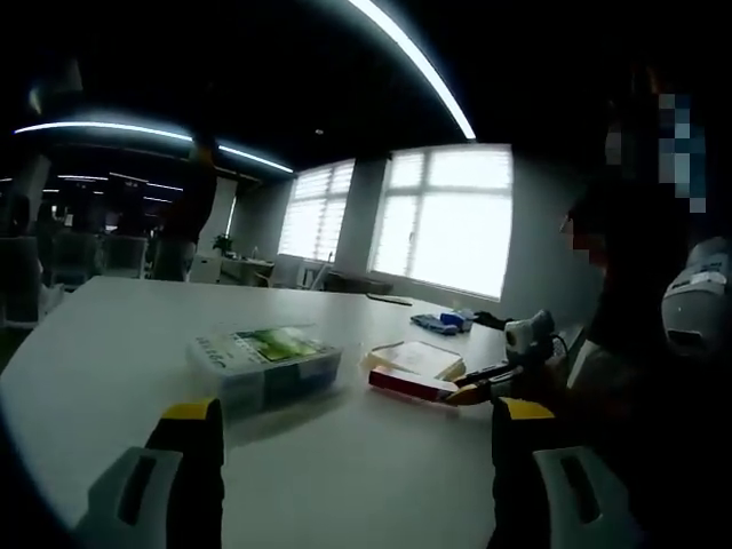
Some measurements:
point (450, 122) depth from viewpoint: 2449 mm.
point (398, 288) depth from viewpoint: 3017 mm.
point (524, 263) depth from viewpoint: 2020 mm.
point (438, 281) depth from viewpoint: 2677 mm.
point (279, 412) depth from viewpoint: 253 mm.
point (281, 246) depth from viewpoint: 4840 mm.
